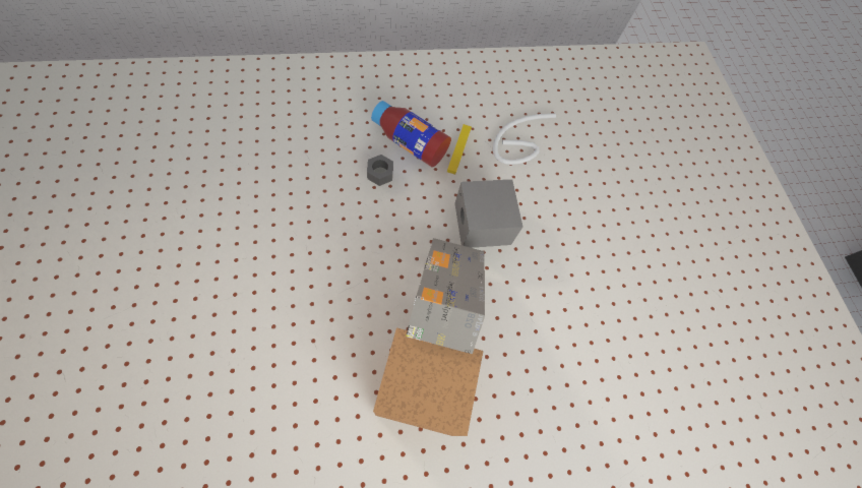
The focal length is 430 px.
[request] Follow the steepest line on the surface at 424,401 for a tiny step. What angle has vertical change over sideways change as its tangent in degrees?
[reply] 0 deg.
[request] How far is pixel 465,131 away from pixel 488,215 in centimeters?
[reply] 16 centimetres.
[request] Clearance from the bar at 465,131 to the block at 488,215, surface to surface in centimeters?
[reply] 4 centimetres.
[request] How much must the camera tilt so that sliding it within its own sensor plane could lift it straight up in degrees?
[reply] 65 deg.
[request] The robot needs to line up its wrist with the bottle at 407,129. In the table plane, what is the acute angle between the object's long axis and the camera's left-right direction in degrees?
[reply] 36 deg.
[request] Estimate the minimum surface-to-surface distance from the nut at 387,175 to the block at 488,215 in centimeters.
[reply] 8 centimetres.
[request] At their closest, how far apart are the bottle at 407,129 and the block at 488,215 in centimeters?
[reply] 5 centimetres.
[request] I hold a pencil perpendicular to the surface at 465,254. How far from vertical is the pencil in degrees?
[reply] 43 deg.
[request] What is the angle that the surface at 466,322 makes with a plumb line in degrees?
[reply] 43 deg.
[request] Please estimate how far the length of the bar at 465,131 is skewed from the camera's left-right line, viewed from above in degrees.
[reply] 73 deg.
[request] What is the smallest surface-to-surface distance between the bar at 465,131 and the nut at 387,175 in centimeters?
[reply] 7 centimetres.
